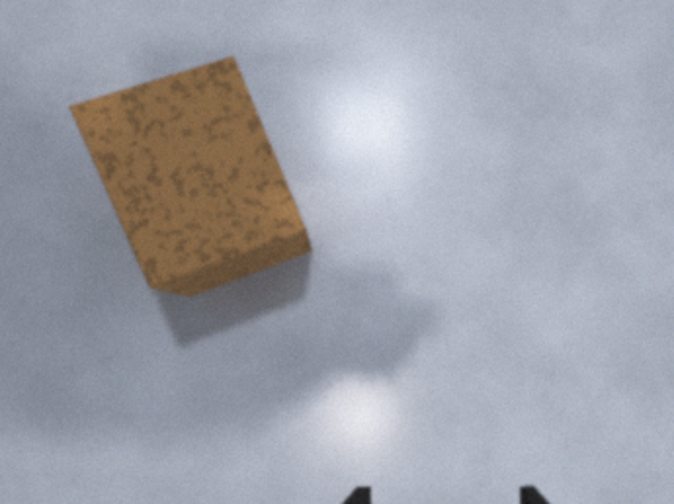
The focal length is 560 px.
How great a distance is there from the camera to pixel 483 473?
11.06 inches

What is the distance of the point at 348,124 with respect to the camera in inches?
12.08

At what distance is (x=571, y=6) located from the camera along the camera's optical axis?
317 mm

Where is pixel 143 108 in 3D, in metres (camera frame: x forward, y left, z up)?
(0.242, 0.070, 0.052)

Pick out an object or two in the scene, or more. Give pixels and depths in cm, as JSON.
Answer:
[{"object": "box", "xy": [194, 178], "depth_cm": 23.9}]

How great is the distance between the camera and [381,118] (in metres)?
0.307

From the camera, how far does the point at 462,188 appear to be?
0.302 meters

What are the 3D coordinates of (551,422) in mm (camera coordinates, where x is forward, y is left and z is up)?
(284, -118, -93)

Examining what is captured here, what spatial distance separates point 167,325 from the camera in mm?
293

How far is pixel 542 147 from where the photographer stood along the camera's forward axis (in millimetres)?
306

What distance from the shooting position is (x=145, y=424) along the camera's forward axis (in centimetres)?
28.6
